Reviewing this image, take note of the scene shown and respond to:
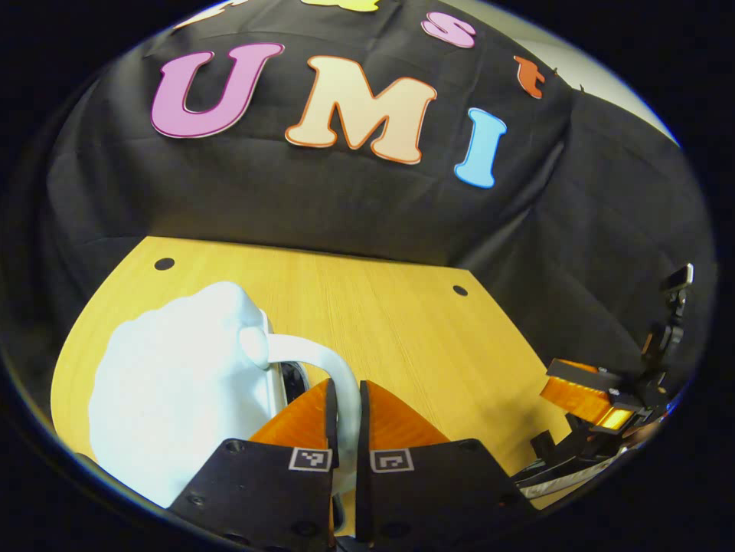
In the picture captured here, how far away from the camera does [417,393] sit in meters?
0.39

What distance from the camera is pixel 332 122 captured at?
0.43m

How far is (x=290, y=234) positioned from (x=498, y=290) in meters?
0.80

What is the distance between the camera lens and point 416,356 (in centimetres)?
47.2

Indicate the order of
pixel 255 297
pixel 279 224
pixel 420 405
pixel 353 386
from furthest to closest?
pixel 279 224 > pixel 255 297 > pixel 420 405 > pixel 353 386

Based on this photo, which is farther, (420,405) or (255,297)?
(255,297)

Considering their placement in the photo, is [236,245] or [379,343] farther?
[236,245]

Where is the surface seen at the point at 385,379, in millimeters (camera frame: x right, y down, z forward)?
(35, 209, 404)

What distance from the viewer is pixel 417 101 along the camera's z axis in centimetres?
43.8

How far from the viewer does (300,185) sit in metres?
0.53

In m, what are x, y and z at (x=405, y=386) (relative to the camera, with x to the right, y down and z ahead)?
(0.072, 0.226, 0.402)

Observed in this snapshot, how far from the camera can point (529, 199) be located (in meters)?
0.70

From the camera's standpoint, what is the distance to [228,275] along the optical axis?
1.630 feet

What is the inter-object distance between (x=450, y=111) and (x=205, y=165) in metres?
0.62

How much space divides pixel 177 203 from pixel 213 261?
0.21 metres

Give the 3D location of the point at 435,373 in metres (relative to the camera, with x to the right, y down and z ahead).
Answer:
(0.140, 0.222, 0.447)

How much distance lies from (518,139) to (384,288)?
723 mm

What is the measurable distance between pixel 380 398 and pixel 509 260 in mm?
945

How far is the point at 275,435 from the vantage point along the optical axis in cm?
7.1

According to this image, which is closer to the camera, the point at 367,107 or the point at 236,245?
the point at 367,107

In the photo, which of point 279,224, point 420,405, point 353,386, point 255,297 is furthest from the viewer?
point 279,224

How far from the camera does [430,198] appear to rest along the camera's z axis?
2.100 feet

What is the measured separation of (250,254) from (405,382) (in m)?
0.51
